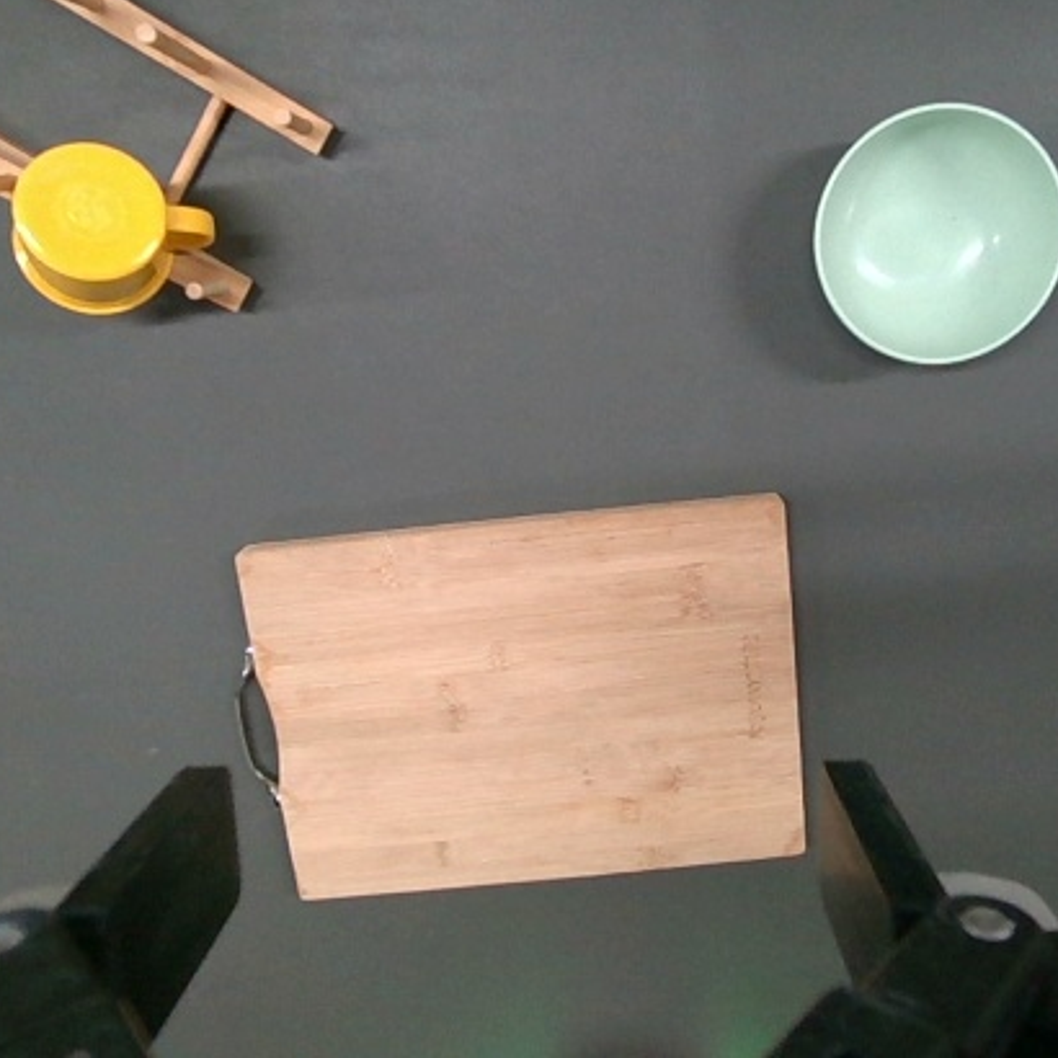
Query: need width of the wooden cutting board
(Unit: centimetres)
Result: 32.4 centimetres.
